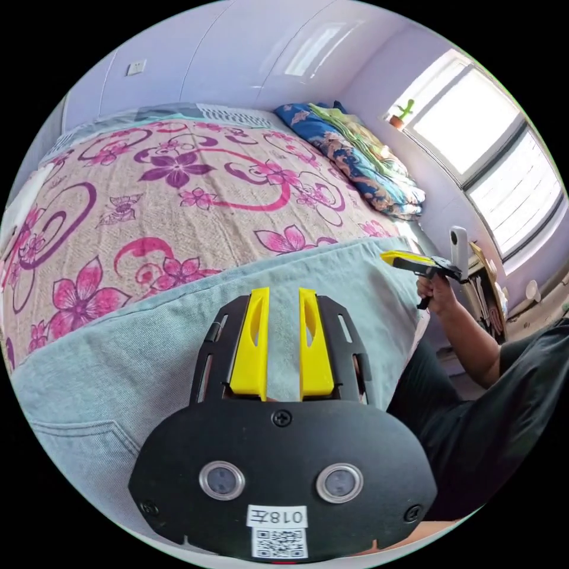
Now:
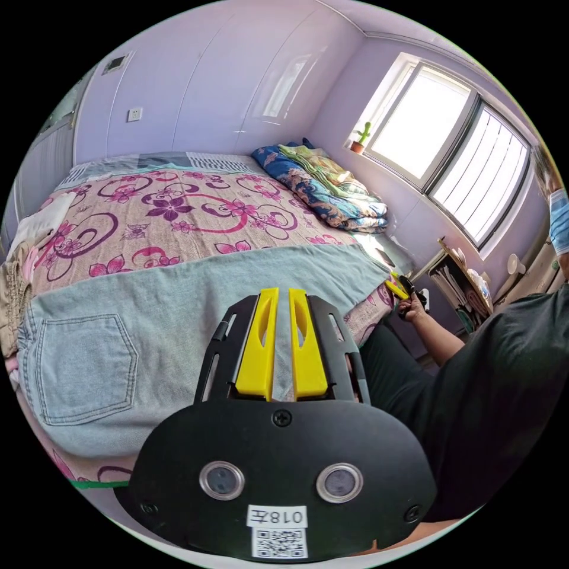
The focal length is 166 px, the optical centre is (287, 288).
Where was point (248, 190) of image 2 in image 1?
[280, 150]
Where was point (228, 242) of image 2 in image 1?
[273, 227]
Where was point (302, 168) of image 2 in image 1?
[340, 133]
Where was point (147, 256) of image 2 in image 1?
[141, 257]
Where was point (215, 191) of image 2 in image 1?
[240, 146]
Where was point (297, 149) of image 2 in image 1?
[330, 111]
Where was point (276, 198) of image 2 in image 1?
[314, 165]
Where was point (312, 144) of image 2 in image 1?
[345, 109]
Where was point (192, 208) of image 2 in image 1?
[210, 168]
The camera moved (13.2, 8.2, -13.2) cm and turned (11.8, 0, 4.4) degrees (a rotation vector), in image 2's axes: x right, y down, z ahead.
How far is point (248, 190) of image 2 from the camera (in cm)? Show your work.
In image 1: (280, 150)
Lens distortion: too large to triangulate
Depth by eye ≈ 70.4 cm
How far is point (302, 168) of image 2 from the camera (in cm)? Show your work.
In image 1: (340, 133)
Lens distortion: too large to triangulate
Depth by eye ≈ 95.2 cm
